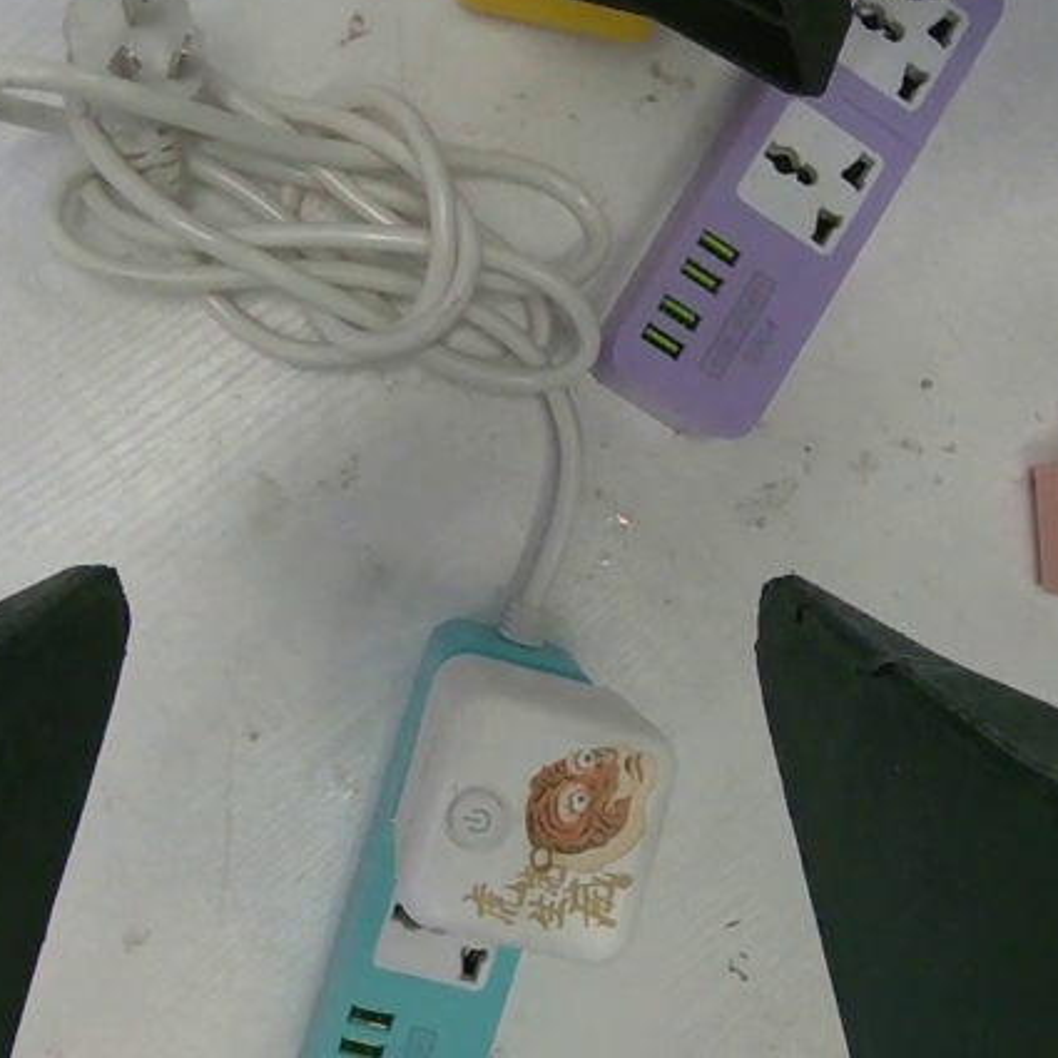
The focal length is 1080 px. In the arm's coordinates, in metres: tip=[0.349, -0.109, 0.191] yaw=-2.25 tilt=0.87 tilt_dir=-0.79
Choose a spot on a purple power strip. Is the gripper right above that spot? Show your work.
Purple power strip: at (725, 299)
Going straight down, the gripper lands at: (386, 516)
Gap right in the picture ≈ 0.095 m
Gap up in the picture ≈ 0.064 m
Picture right, in the arm's axes = (cos(yaw), sin(yaw)) = (cos(-2.25), sin(-2.25)) = (-0.628, -0.778)
Picture up, in the arm's axes = (-sin(yaw), cos(yaw)) = (0.778, -0.628)
Move = gap right × picture right + gap up × picture up = 0.095 × (-0.628, -0.778) + 0.064 × (0.778, -0.628) = (-0.010, -0.114) m
New position = tip + move = (0.349, -0.109) + (-0.010, -0.114) = (0.339, -0.223) m
Distance to move = √((-0.010)² + (-0.114)²) = 0.114 m
Lined up (within 0.02 m)? 0.114 ≥ 0.02, so no
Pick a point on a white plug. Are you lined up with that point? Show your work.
White plug: at (529, 822)
Going straight down, the gripper lands at: (386, 516)
Gap right in the picture ≈ 0.029 m
Gap up in the picture ≈ -0.065 m
Picture right, in the arm's axes = (cos(yaw), sin(yaw)) = (cos(-2.25), sin(-2.25)) = (-0.628, -0.778)
Picture up, in the arm's axes = (-sin(yaw), cos(yaw)) = (0.778, -0.628)
Move = gap right × picture right + gap up × picture up = 0.029 × (-0.628, -0.778) + (-0.065) × (0.778, -0.628) = (-0.069, 0.018) m
New position = tip + move = (0.349, -0.109) + (-0.069, 0.018) = (0.280, -0.091) m
Distance to move = √((-0.069)² + 0.018²) = 0.071 m
Lined up (within 0.02 m)? 0.071 ≥ 0.02, so no
